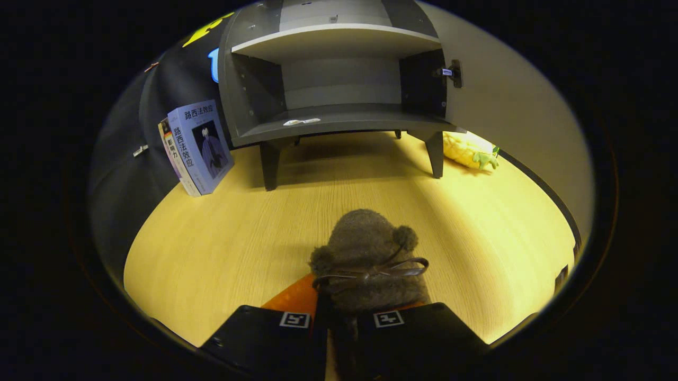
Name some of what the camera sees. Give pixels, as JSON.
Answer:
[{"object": "grey shoe cabinet", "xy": [339, 84]}, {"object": "wooden floor", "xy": [222, 238]}, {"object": "fuzzy grey-brown shoe", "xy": [365, 248]}]

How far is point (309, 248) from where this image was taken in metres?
0.22

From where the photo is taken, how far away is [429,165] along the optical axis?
0.40m

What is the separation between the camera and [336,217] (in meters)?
0.27
